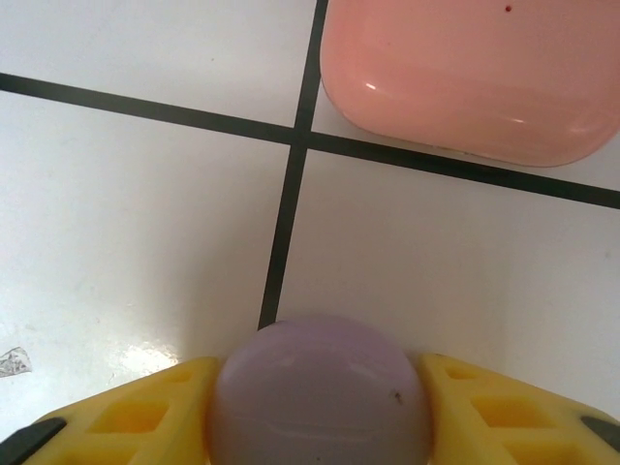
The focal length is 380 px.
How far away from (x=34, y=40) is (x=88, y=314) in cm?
6.5

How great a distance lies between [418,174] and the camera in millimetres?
87

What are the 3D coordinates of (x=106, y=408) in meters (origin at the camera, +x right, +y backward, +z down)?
(-0.037, -0.068, 0.031)

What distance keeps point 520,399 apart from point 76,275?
0.10 m

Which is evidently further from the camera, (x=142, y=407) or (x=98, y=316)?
(x=98, y=316)

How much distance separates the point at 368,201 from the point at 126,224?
0.191 feet

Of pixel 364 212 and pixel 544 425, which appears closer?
pixel 544 425

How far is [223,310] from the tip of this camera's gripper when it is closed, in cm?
2.8

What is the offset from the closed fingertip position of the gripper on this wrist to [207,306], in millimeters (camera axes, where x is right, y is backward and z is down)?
(-27, -1, -17)

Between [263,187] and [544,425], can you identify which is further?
[263,187]

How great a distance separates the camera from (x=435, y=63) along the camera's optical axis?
66 millimetres

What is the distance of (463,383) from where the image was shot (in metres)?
0.07

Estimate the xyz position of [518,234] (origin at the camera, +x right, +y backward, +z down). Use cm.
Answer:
(4.9, -8.8, 0.0)

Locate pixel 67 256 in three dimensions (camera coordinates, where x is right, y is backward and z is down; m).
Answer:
(-0.060, -0.093, 0.005)

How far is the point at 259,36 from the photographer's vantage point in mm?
85

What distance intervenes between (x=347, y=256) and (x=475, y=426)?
0.04 meters

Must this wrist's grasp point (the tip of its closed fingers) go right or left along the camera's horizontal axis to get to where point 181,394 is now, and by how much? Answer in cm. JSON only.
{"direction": "left", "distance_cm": 2.6}

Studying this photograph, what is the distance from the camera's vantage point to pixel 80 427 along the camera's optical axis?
0.203ft

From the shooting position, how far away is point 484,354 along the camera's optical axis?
93mm

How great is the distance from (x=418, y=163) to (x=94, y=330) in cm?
9.0

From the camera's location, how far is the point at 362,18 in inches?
2.59

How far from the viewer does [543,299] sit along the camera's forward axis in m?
0.09

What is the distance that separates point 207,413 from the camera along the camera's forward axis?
0.08 meters

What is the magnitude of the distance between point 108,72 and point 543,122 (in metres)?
0.09
